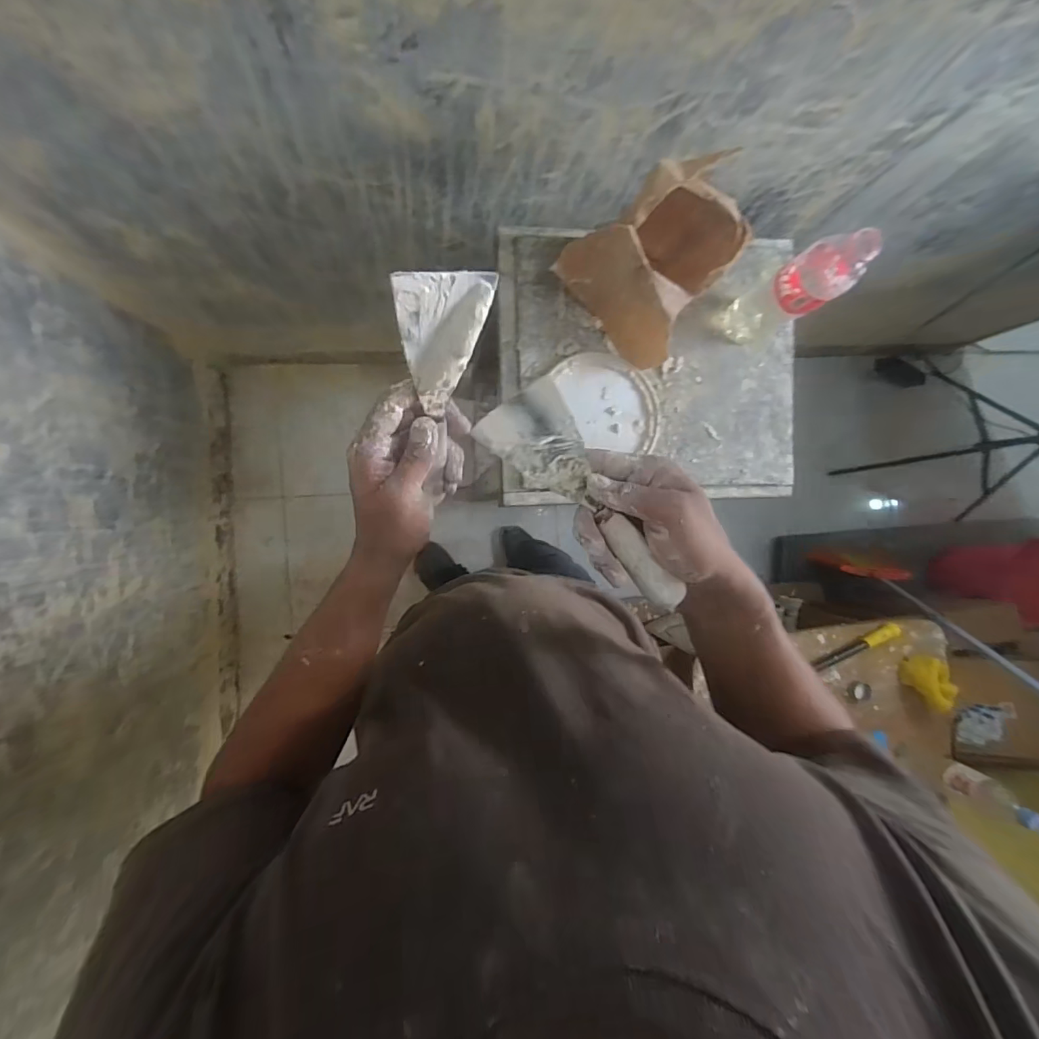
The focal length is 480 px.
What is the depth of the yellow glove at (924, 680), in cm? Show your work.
Opposite edges: (903, 658), (955, 705)
Physical size ~ 14.7 cm
Apparent size = sqrt((955 - 903)**2 + (705 - 658)**2) = 70 px
Depth = focal length * physical size / apparent size = 480 * 14.7 / 70 = 100.8 cm
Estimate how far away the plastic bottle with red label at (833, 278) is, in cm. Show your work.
Opposite edges: (775, 301), (882, 236)
Physical size ~ 14.0 cm
Apparent size = sqrt((882 - 775)**2 + (301 - 236)**2) = 125 px
Depth = focal length * physical size / apparent size = 480 * 14.0 / 125 = 53.8 cm
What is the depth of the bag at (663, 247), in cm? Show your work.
Opposite edges: (572, 298), (736, 150)
Physical size ~ 27.1 cm
Apparent size = sqrt((736 - 572)**2 + (298 - 150)**2) = 221 px
Depth = focal length * physical size / apparent size = 480 * 27.1 / 221 = 58.9 cm
